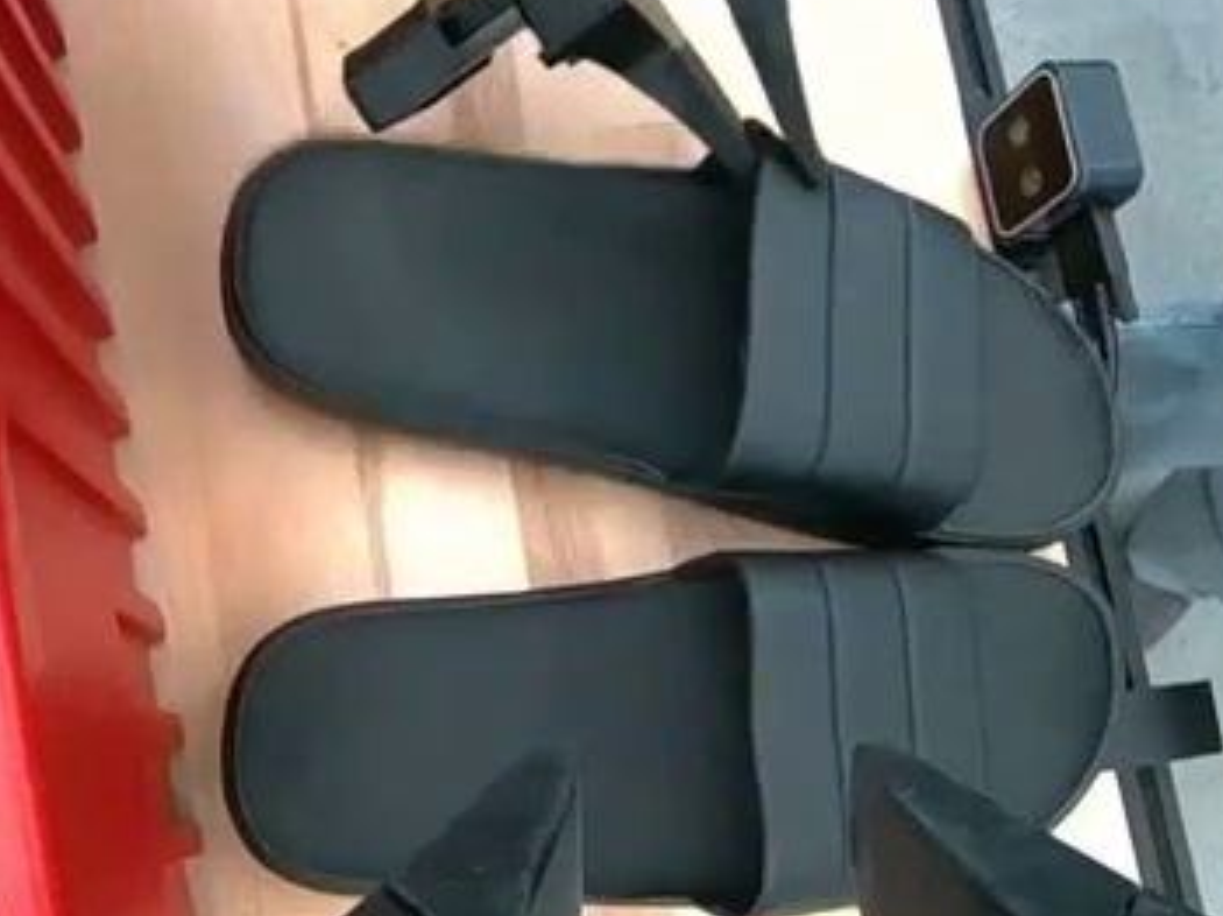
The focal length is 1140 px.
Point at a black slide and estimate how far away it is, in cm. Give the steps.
Location: (700, 680)
Endpoints: (224, 752), (1108, 727)
Apparent size = √((1108 - 224)² + (752 - 727)²) = 884 px
Actual size ≈ 26.0 cm
Distance = focal length · actual size / apparent size = 1140 · 26.0 / 884 = 33.5 cm
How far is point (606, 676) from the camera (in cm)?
32.5
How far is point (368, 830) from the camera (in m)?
0.307
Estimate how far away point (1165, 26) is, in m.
1.499
